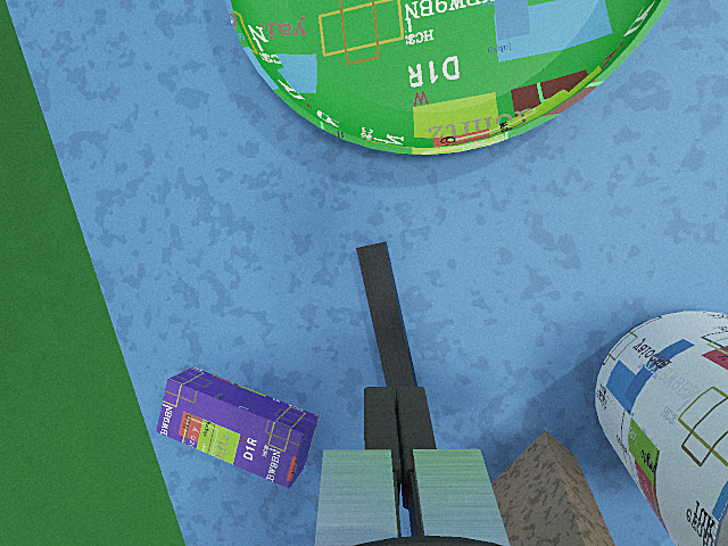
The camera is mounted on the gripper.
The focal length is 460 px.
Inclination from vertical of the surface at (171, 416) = 90°
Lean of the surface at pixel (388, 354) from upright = 90°
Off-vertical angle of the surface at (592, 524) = 0°
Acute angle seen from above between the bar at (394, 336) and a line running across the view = 77°
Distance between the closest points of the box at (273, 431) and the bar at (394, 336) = 1.5 in
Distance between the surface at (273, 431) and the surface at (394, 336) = 2.8 in
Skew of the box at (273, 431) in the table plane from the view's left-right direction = 16°
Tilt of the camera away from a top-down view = 14°
